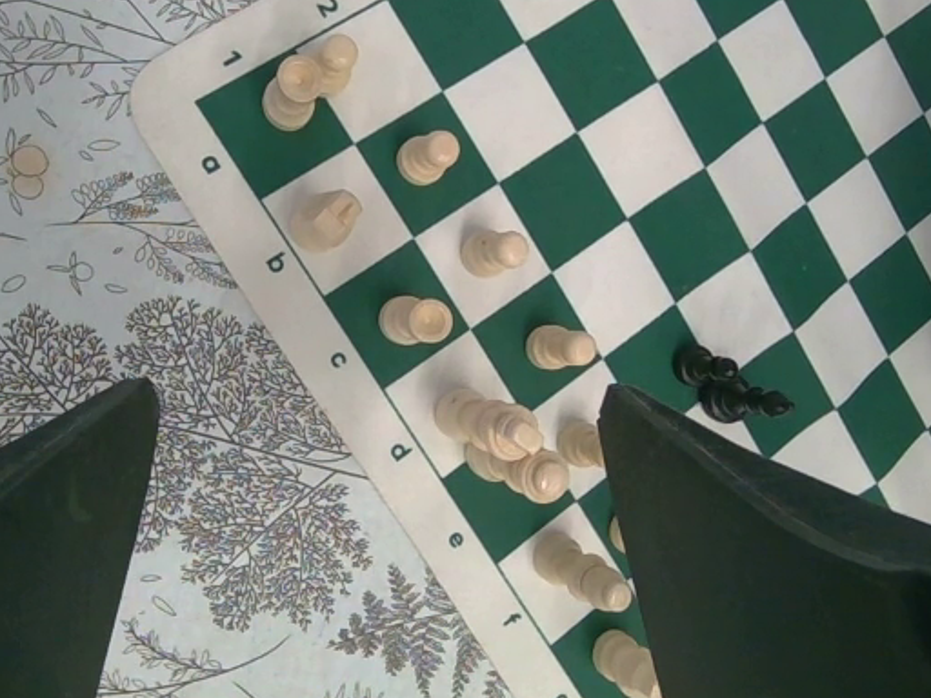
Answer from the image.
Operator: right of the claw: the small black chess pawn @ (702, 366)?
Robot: Yes.
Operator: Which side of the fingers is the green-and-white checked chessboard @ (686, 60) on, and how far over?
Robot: Right by 4.5 inches.
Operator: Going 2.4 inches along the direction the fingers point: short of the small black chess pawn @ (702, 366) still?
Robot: Yes.
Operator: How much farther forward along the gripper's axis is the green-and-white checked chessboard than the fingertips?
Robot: 7.0 inches.
